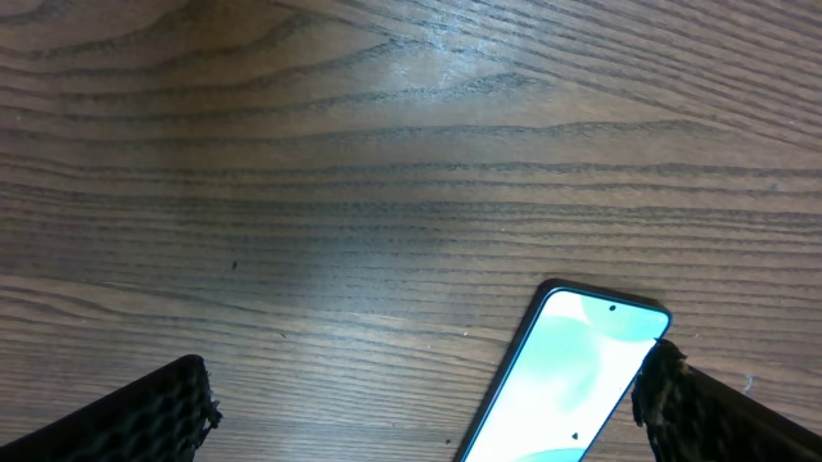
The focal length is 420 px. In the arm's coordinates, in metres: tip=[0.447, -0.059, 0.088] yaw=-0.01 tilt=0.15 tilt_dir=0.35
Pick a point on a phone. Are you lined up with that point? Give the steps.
Phone: at (592, 327)
Where the gripper would land: (379, 225)
Error right in the picture ≈ 0.107 m
Error up in the picture ≈ -0.058 m
Picture right, in the arm's axes = (cos(yaw), sin(yaw)) = (cos(-0.01), sin(-0.01)) = (1.000, -0.010)
Picture up, in the arm's axes = (-sin(yaw), cos(yaw)) = (0.010, 1.000)
Move = error right · picture right + error up · picture up = 0.107 · (1.000, -0.010) + (-0.058) · (0.010, 1.000) = (0.106, -0.059) m
Target = tip + move = (0.447, -0.059) + (0.106, -0.059) = (0.553, -0.118) m
Distance to move = √(0.106² + (-0.059)²) = 0.121 m
Lined up (within 0.02 m)? 0.121 ≥ 0.02, so no
